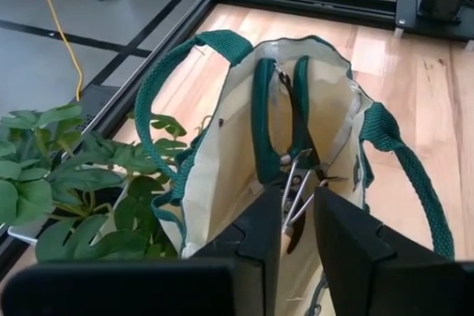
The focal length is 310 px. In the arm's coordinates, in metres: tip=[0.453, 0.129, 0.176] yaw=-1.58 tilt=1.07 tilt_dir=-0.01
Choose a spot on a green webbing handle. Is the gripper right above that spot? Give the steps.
Green webbing handle: pixel (229, 44)
Where the gripper would land: below the image
Error right in the image ≈ -0.036 m
Error up in the image ≈ 0.119 m
Image right, in the arm's axes = (cos(yaw), sin(yaw)) = (cos(-1.58), sin(-1.58)) = (-0.009, -1.000)
Image up, in the arm's axes = (-sin(yaw), cos(yaw)) = (1.000, -0.009)
Move = error right × image right + error up × image up = -0.036 × (-0.009, -1.000) + 0.119 × (1.000, -0.009) = (0.119, 0.035) m
Target = tip + move = (0.453, 0.129) + (0.119, 0.035) = (0.572, 0.164) m
Length of the move = √(0.119² + 0.035²) = 0.124 m
Lined up (within 0.02 m)? 0.124 ≥ 0.02, so no
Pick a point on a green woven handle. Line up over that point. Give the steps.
Green woven handle: pixel (379, 132)
Where the gripper would land: below the image
Error right in the image ≈ 0.049 m
Error up in the image ≈ 0.061 m
Image right, in the arm's axes = (cos(yaw), sin(yaw)) = (cos(-1.58), sin(-1.58)) = (-0.009, -1.000)
Image up, in the arm's axes = (-sin(yaw), cos(yaw)) = (1.000, -0.009)
Move = error right × image right + error up × image up = 0.049 × (-0.009, -1.000) + 0.061 × (1.000, -0.009) = (0.061, -0.050) m
Target = tip + move = (0.453, 0.129) + (0.061, -0.050) = (0.514, 0.079) m
Length of the move = √(0.061² + (-0.050)²) = 0.079 m
Lined up to begin with (within 0.02 m)? 0.079 ≥ 0.02, so no
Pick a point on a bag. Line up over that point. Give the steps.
Bag: pixel (217, 190)
Where the gripper would land: below the image
Error right in the image ≈ -0.040 m
Error up in the image ≈ 0.038 m
Image right, in the arm's axes = (cos(yaw), sin(yaw)) = (cos(-1.58), sin(-1.58)) = (-0.009, -1.000)
Image up, in the arm's axes = (-sin(yaw), cos(yaw)) = (1.000, -0.009)
Move = error right × image right + error up × image up = -0.040 × (-0.009, -1.000) + 0.038 × (1.000, -0.009) = (0.038, 0.040) m
Target = tip + move = (0.453, 0.129) + (0.038, 0.040) = (0.491, 0.169) m
Length of the move = √(0.038² + 0.040²) = 0.055 m
Lined up to begin with (within 0.02 m)? 0.055 ≥ 0.02, so no
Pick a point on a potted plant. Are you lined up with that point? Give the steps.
Potted plant: pixel (29, 188)
Where the gripper would land: below the image
Error right in the image ≈ -0.148 m
Error up in the image ≈ 0.040 m
Image right, in the arm's axes = (cos(yaw), sin(yaw)) = (cos(-1.58), sin(-1.58)) = (-0.009, -1.000)
Image up, in the arm's axes = (-sin(yaw), cos(yaw)) = (1.000, -0.009)
Move = error right × image right + error up × image up = -0.148 × (-0.009, -1.000) + 0.040 × (1.000, -0.009) = (0.041, 0.148) m
Target = tip + move = (0.453, 0.129) + (0.041, 0.148) = (0.494, 0.277) m
Length of the move = √(0.041² + 0.148²) = 0.154 m
Lined up (within 0.02 m)? 0.154 ≥ 0.02, so no
